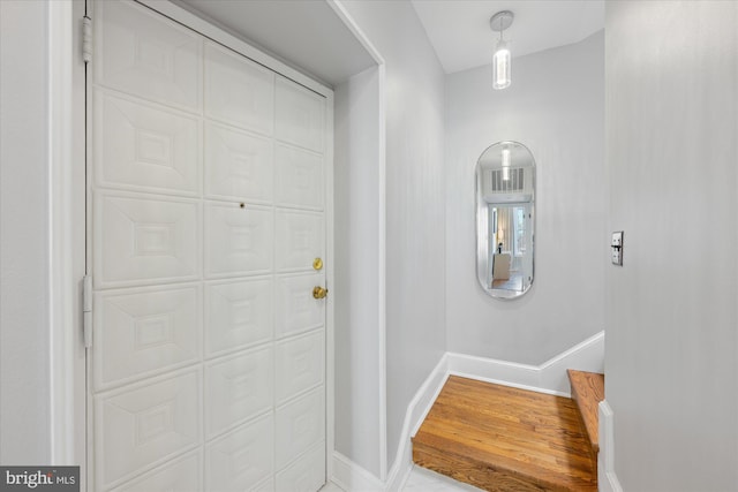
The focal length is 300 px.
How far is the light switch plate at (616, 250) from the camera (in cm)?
116.7
